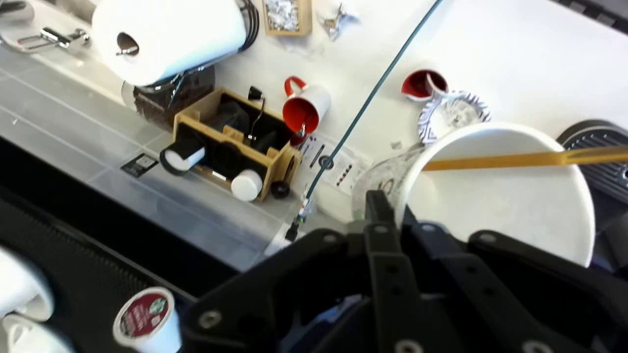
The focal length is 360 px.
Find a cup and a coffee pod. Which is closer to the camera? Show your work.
Cup: at (308, 103), depth ≈ 84.0 cm
Coffee pod: at (147, 319), depth ≈ 30.4 cm
Comparison: 30.4 < 84.0
Answer: coffee pod
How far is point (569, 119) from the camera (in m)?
0.735
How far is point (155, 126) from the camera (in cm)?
97.8
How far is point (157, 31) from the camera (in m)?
0.586
